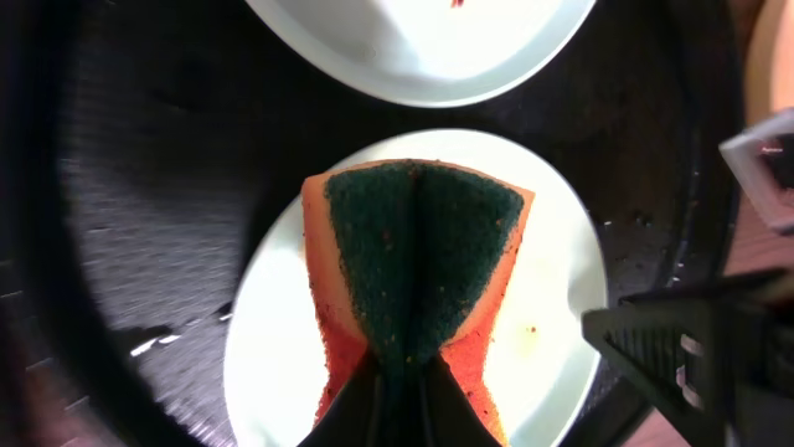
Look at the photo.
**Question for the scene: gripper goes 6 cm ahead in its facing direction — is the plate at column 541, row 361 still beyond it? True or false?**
true

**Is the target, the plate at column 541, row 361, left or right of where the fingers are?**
Going by the photo, right.

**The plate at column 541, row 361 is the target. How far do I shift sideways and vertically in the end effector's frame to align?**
Go 8.0 cm right and 9.6 cm down.

